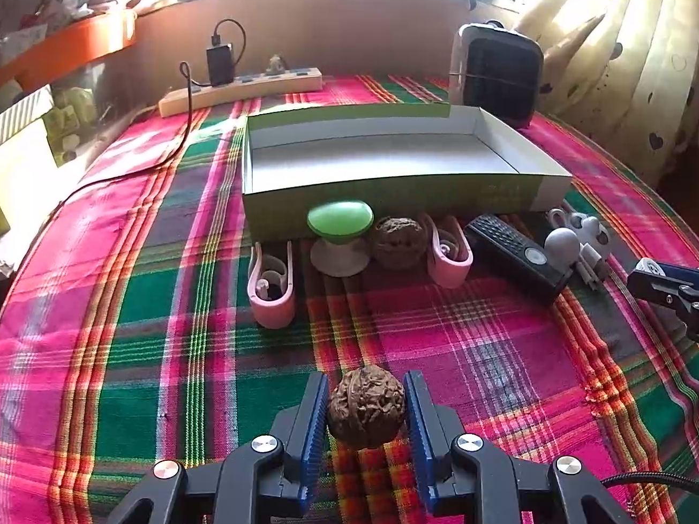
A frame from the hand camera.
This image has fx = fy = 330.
I'd like to know the width of the brown walnut.
2.6 cm
What's the distance from my viewpoint to the plaid cloth?
[A] 8.9 cm
[B] 14.3 cm
B
For this image, determine the depth of the brown walnut.
[A] 25.9 cm
[B] 16.1 cm
[C] 10.0 cm
C
Based on this photo, what's the distance between the brown walnut at column 366, row 408 and the plaid cloth at column 150, row 339?
[A] 6.2 cm
[B] 11.9 cm
[C] 22.7 cm
B
